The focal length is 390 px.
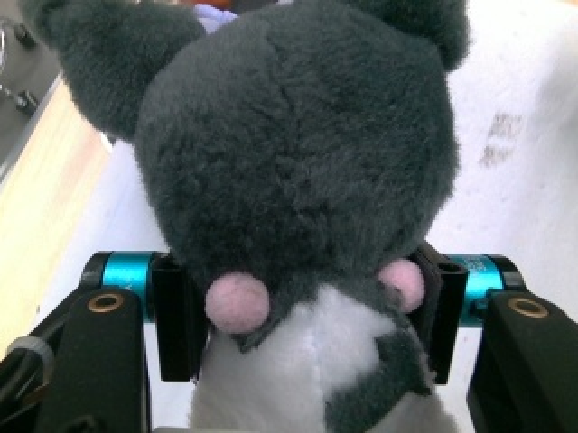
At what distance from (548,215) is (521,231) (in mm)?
26

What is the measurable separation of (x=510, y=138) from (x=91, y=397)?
361 millimetres

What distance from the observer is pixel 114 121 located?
7.1 centimetres

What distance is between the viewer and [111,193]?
1.001ft

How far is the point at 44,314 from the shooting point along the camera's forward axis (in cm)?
28.0

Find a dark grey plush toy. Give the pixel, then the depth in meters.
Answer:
(295, 154), 0.061 meters

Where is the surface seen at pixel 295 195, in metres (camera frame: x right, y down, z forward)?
(0.001, -0.003, 0.062)

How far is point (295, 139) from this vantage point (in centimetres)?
6.1

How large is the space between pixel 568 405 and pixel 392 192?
0.035 m

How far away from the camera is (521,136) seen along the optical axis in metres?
0.334

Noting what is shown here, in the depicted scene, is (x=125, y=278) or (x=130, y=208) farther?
(x=130, y=208)

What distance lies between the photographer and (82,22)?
0.218ft

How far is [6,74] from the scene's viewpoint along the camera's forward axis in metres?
0.990

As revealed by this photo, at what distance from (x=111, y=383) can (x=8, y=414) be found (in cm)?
1.8

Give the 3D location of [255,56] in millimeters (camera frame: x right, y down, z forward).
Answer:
(-5, -25, 62)

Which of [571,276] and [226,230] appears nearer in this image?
[226,230]

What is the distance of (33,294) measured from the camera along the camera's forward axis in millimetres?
301

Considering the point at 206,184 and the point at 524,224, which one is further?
the point at 524,224
